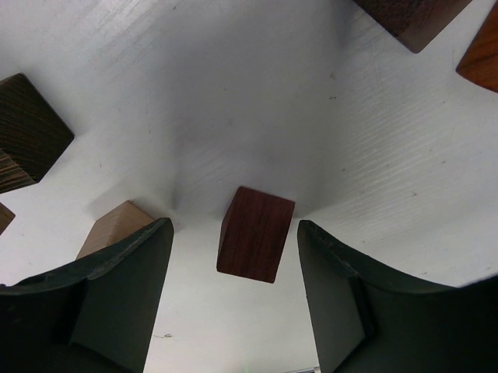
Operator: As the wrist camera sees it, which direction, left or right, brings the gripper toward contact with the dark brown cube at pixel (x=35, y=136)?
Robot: left
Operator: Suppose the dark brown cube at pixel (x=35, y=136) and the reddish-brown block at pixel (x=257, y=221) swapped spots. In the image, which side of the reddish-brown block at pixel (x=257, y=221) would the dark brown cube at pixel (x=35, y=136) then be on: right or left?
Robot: right
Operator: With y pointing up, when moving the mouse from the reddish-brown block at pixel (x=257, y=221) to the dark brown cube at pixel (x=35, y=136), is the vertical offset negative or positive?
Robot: positive
